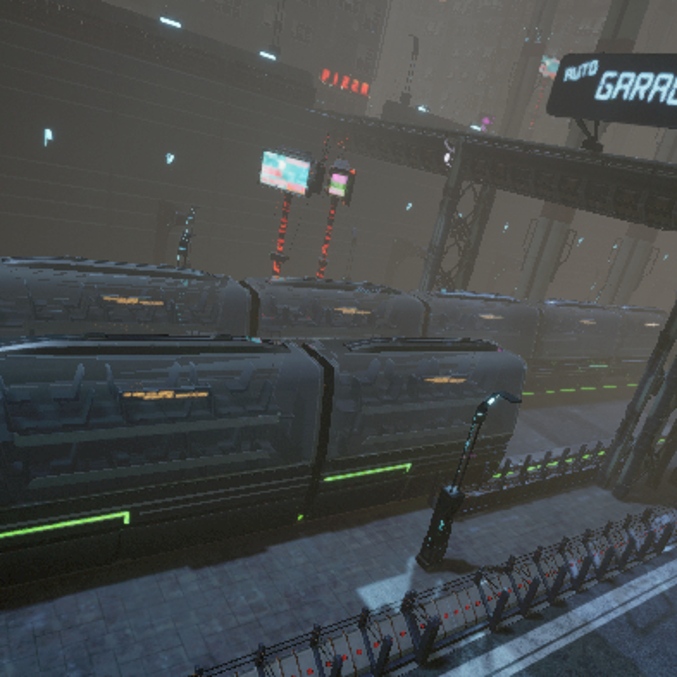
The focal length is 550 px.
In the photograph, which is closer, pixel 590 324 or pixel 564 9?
pixel 590 324

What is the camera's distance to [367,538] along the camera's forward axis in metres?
15.5

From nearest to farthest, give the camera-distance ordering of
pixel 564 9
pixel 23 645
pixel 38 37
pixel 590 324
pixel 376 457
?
pixel 23 645
pixel 376 457
pixel 38 37
pixel 590 324
pixel 564 9

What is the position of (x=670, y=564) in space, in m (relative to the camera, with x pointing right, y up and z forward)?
(11.18, -7.59, 17.14)

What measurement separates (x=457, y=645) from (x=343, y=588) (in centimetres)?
306

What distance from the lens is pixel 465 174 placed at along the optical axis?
2795 centimetres

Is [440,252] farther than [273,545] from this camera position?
Yes

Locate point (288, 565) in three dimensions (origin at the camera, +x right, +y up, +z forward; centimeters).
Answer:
(-125, -592, 1390)

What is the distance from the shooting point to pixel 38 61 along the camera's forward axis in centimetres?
2930

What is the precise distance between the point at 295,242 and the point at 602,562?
97.5 feet

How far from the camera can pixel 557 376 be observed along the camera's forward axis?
31703 mm

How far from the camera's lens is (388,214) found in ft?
142

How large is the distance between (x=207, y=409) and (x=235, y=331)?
7734mm

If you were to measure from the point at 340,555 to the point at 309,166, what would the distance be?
16.2m

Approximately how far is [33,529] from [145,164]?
26.4 m

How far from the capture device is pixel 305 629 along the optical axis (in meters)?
12.0

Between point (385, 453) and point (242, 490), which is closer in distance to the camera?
point (242, 490)

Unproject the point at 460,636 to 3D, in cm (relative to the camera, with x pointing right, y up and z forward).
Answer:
(294, -714, 1240)

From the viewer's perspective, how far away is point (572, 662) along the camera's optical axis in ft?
40.8

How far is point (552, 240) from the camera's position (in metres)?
34.8

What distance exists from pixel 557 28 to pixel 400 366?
64314mm

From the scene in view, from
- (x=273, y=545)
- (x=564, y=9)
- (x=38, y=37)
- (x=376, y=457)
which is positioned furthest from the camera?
(x=564, y=9)

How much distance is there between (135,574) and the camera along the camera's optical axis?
12743 mm
